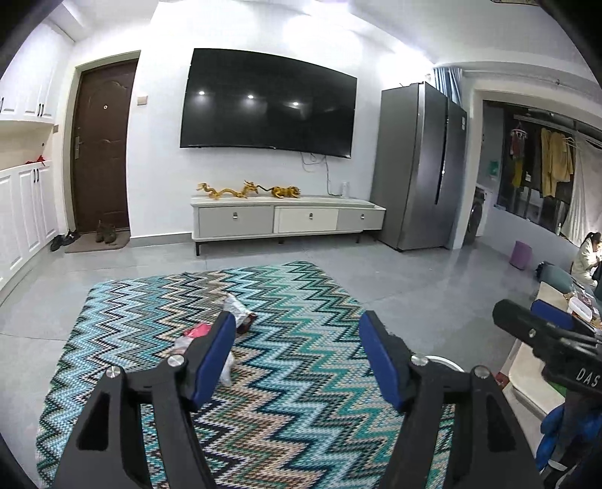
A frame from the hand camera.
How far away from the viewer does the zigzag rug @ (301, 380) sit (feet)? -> 0.9
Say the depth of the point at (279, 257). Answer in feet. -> 5.9
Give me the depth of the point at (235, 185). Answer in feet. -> 6.0
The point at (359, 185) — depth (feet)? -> 7.7
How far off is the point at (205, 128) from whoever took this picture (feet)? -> 4.9
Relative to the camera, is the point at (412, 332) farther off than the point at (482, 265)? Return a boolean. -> False
